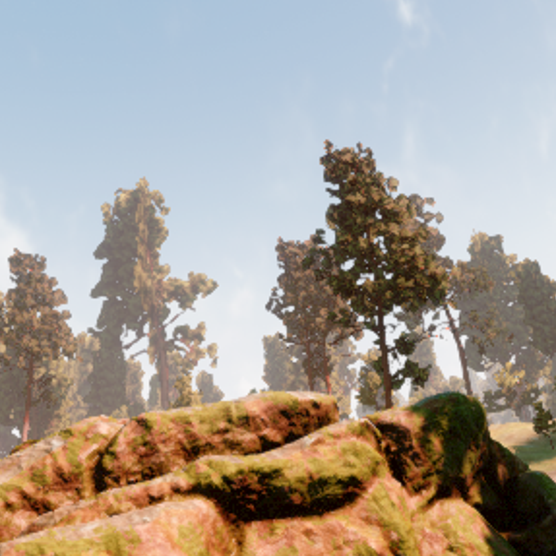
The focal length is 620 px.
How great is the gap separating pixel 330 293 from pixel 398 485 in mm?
63322

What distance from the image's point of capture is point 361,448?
6.42m

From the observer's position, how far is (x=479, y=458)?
25.4 ft

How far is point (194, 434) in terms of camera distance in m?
6.78

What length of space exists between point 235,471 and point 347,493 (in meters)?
1.19

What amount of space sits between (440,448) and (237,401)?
96.8 inches

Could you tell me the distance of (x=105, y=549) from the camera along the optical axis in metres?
4.92

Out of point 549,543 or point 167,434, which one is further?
point 549,543

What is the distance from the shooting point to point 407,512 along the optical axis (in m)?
6.32

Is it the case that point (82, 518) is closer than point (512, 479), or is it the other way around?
point (82, 518)

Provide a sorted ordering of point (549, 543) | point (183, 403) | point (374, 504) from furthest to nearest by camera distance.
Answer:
point (183, 403)
point (549, 543)
point (374, 504)

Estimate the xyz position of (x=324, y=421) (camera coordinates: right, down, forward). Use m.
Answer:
(0.58, 1.74, 7.36)

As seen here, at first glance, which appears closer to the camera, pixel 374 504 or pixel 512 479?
pixel 374 504

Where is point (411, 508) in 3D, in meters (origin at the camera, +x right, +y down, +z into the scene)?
(1.49, 2.56, 6.71)

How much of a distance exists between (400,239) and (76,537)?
114 ft

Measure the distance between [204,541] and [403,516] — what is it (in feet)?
6.94

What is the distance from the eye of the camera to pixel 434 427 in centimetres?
720

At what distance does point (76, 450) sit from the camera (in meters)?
6.55

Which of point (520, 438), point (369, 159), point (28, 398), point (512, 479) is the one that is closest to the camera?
point (512, 479)

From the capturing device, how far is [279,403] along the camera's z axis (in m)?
7.13

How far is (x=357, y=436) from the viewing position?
21.5 feet

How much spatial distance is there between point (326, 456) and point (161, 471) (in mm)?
1772

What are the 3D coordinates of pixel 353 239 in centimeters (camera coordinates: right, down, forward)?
(479, -228, 3827)
